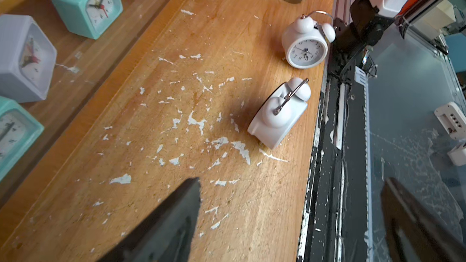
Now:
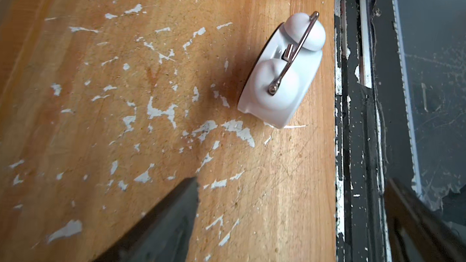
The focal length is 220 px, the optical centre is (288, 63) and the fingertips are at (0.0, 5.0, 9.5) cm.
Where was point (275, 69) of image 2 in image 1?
[280, 101]
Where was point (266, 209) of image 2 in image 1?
[249, 214]
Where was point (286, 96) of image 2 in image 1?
[283, 118]
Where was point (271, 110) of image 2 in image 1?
[271, 127]
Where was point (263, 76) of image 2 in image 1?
[272, 104]
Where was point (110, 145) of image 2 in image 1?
[161, 133]
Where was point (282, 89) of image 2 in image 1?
[281, 113]
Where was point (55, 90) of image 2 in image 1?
[141, 91]
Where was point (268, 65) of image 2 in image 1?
[276, 99]
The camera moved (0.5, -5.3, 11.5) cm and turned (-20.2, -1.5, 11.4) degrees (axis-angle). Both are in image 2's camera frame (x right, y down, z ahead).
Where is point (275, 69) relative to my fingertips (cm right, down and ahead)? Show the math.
Match in image 1: (280, 101)
Lens distortion: small, but non-square pixels can throw off triangulation
Estimated depth ≈ 14.9 cm
Right of the camera = (x - centre x) × depth / focal length = (275 - 288) × 14.9 / 220 = -0.9 cm
Down from the camera = (y - centre y) × depth / focal length = (69 - 63) × 14.9 / 220 = 0.4 cm
Offset = (right, down, depth) - fingertips = (-0.9, 0.4, 14.9) - (0.0, 5.0, 9.5) = (-0.9, -4.6, 5.4) cm
Would closing now pinch that exact spot? no
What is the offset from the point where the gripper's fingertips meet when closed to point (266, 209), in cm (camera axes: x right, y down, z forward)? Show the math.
Match in image 1: (249, 214)
Lens distortion: small
Corrected for the turn = (249, 214) rotated by (20.2, 1.5, -11.4) degrees = (279, 122)
Disparity in y = 122 - 209 = -87 px
Pixels from centre = 122 - 63 = 59 px
Depth = (focal length × move down - pixels from centre × move ahead) / disparity = (220 × (-5.3) - 59 × 11.5) / (-87) = (-1166 - 678.5) / (-87) = -1844.5 / (-87) = 21.2 cm
Right of the camera ≈ -2.1 cm
Down from the camera ≈ 13.2 cm
Offset = (right, down, depth) - fingertips = (-2.1, 13.2, 21.2) - (0.0, 5.0, 9.5) = (-2.1, 8.2, 11.7) cm
Would closing now pinch that exact spot? no
